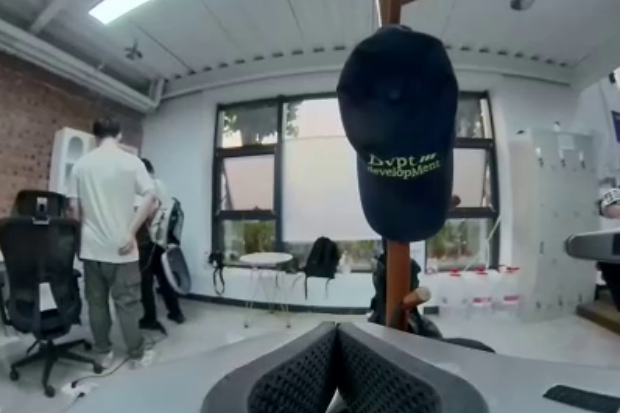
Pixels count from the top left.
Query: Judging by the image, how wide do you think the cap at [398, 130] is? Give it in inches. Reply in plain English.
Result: Edge to edge, the cap at [398, 130] spans 5.0 in.
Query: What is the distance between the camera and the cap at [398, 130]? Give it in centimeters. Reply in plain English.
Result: The cap at [398, 130] is at a depth of 25.6 cm.
